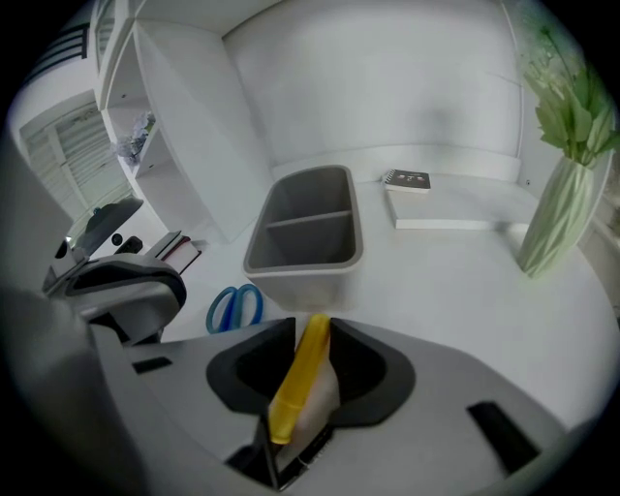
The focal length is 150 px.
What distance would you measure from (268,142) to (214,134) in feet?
0.533

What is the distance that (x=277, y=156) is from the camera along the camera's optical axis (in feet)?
1.187

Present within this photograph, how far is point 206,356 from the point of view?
0.043 meters

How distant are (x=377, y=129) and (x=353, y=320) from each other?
372 millimetres

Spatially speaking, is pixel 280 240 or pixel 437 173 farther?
pixel 437 173

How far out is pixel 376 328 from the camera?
0.082 meters

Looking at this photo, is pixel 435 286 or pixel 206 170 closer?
pixel 435 286

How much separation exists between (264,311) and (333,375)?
89 mm

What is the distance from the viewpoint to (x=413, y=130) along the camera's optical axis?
0.232 m

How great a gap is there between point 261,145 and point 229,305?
1.299ft

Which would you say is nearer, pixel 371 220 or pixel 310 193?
pixel 310 193

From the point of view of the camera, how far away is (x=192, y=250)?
0.263m

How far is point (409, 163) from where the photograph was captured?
0.884ft

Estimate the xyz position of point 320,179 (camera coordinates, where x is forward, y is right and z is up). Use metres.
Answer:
(0.159, 0.008, 0.078)

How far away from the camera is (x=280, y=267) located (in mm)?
91

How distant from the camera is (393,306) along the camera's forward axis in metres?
0.115

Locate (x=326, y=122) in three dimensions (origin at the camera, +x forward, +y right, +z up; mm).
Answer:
(277, 33, 289)

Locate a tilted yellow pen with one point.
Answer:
(294, 388)
